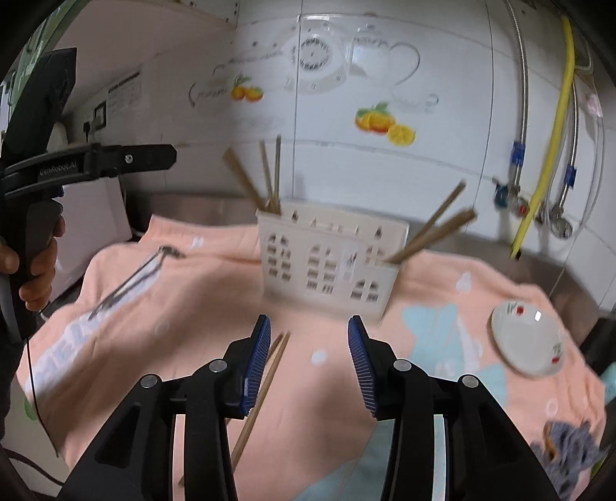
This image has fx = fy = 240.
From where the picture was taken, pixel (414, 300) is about 0.375 metres away.
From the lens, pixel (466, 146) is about 0.286 metres away.
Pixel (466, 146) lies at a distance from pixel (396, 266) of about 0.246 metres.
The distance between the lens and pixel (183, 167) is 0.440 metres.
